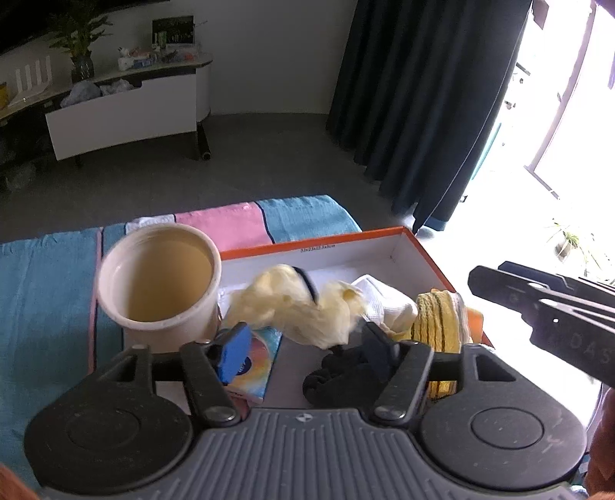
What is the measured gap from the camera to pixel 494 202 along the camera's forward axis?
4.457 feet

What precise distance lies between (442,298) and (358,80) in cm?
123.4

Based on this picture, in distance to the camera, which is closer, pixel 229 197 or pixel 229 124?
pixel 229 197

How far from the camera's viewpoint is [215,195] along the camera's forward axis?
0.954 metres

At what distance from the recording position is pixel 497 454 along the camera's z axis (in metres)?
0.040

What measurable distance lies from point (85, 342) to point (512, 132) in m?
2.104

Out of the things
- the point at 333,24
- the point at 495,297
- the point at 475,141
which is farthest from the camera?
the point at 333,24

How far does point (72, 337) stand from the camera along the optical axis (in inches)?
7.54

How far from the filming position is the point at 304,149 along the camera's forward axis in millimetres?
1263

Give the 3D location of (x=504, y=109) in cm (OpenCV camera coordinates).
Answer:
(77.4, -59.5, 79.3)

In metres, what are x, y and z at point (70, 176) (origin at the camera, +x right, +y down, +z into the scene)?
(-1.048, -0.380, 0.899)

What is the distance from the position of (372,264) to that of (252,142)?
1125 mm

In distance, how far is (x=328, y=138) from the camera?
54.33 inches

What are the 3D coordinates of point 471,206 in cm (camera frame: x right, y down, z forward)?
(83.5, -28.0, 125.4)

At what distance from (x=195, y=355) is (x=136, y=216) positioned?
0.939m

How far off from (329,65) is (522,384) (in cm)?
159.3

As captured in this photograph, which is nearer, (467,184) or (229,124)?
(467,184)

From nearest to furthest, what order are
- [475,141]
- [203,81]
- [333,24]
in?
[475,141] < [203,81] < [333,24]

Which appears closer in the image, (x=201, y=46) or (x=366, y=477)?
(x=366, y=477)

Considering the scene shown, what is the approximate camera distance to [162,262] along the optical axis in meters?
0.180

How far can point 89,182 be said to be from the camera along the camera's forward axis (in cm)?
89.5

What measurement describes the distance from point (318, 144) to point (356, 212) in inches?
20.26

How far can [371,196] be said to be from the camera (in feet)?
3.609
